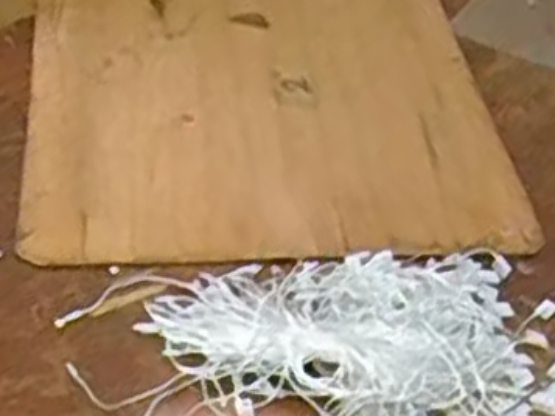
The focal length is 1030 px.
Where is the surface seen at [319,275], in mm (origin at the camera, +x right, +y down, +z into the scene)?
(19, 30, 458)

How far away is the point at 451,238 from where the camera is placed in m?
0.493

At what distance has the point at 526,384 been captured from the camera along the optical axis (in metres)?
0.425

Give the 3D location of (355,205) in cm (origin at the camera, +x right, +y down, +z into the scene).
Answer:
(3.8, -0.1, 50.4)

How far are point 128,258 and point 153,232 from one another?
0.063ft

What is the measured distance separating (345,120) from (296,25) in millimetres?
93

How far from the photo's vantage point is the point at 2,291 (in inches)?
17.52

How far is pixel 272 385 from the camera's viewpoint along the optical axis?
1.346ft

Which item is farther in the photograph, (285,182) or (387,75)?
(387,75)

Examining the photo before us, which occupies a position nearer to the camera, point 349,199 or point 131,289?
point 131,289

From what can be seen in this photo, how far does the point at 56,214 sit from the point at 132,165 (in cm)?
5.0

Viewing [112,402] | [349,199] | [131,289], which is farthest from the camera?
[349,199]

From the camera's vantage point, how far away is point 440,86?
1.932ft

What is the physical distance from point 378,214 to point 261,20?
176 mm

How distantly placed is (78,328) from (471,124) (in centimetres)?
25.0

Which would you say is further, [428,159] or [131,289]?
[428,159]

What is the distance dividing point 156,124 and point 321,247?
118 mm

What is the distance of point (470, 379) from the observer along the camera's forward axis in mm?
414

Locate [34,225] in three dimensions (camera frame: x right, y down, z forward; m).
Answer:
(-0.113, 0.008, 0.474)

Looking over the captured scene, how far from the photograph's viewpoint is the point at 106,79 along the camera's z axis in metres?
0.563

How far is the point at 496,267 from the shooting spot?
0.477 metres

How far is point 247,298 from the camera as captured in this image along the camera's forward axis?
1.448 ft

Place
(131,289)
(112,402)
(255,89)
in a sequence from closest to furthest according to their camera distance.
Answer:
(112,402) < (131,289) < (255,89)
